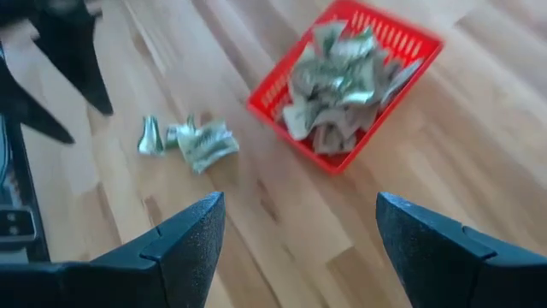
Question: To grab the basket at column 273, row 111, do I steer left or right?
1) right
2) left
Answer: 2

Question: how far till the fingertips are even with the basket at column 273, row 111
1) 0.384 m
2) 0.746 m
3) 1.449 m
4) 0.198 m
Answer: 4

